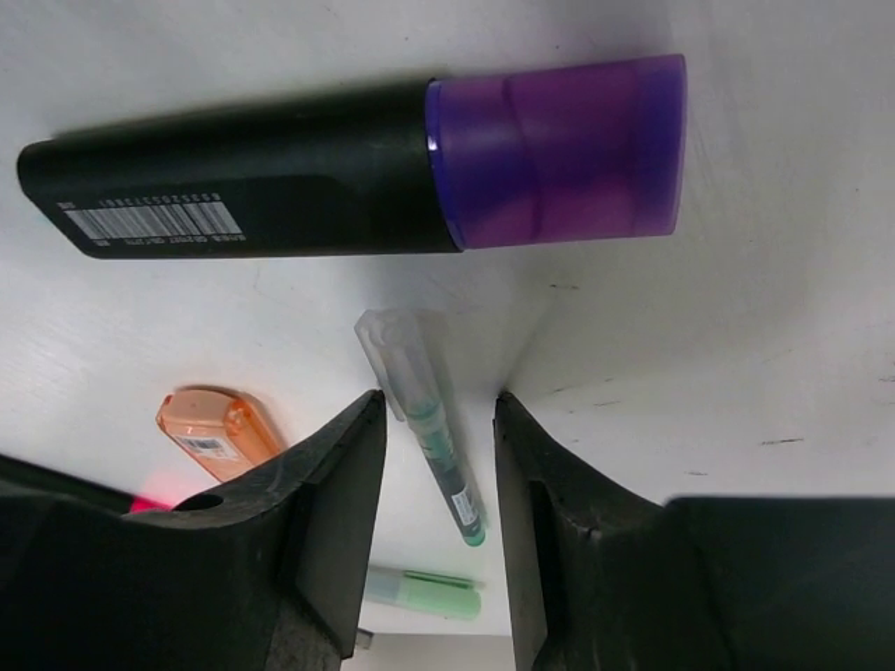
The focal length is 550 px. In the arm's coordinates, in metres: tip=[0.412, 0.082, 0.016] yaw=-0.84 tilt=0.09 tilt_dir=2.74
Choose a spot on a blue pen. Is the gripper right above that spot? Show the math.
Blue pen: at (389, 336)
Spot straight below the gripper: (438, 400)
Error right in the picture: about -0.011 m
Error up in the picture: about 0.026 m
Picture right, in the arm's axes = (cos(yaw), sin(yaw)) = (cos(-0.84), sin(-0.84)) = (0.667, -0.745)
Picture up, in the arm's axes = (-sin(yaw), cos(yaw)) = (0.745, 0.667)
Move = error right * picture right + error up * picture up = -0.011 * (0.667, -0.745) + 0.026 * (0.745, 0.667) = (0.012, 0.026) m
Goal = tip + move = (0.412, 0.082) + (0.012, 0.026) = (0.424, 0.108) m
Length of the move = sqrt(0.012^2 + 0.026^2) = 0.029 m
Lined up (within 0.02 m)? 0.029 >= 0.02, so no
